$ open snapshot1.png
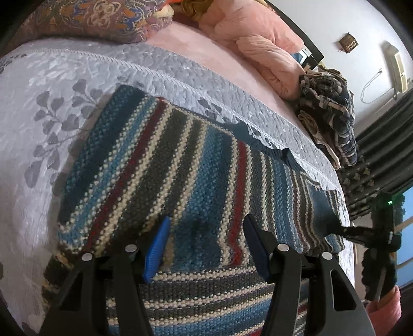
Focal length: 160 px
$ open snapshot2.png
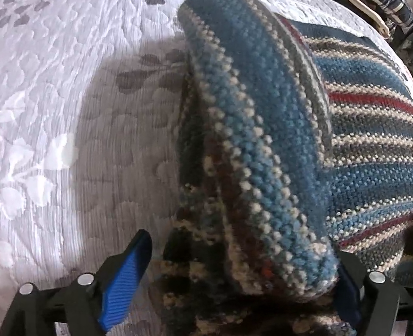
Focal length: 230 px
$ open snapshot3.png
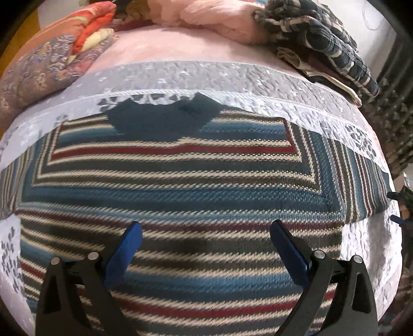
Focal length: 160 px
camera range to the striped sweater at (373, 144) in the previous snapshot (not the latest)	12cm
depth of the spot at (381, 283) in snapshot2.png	6cm
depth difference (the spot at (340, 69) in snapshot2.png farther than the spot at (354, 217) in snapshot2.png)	4cm
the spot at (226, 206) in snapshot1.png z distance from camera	15cm
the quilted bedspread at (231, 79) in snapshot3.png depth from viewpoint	30cm
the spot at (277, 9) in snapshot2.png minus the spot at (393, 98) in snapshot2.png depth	16cm
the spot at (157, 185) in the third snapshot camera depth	18cm
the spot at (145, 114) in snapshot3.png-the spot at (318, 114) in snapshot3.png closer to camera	the spot at (145, 114) in snapshot3.png
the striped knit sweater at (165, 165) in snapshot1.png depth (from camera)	13cm
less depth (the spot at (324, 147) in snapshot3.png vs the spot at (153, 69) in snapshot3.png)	the spot at (324, 147) in snapshot3.png
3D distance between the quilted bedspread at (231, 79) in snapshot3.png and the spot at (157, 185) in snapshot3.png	28cm
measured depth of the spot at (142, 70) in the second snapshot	17cm
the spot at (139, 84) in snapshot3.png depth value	27cm
